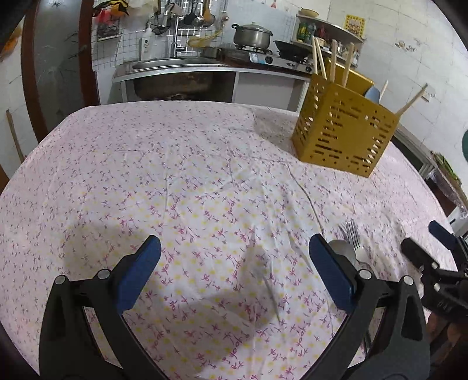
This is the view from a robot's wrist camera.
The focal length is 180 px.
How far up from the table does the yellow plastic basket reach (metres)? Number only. 0.118
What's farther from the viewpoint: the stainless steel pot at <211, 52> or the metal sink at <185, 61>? stainless steel pot
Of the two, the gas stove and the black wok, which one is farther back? black wok
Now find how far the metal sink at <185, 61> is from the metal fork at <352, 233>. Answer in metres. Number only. 1.196
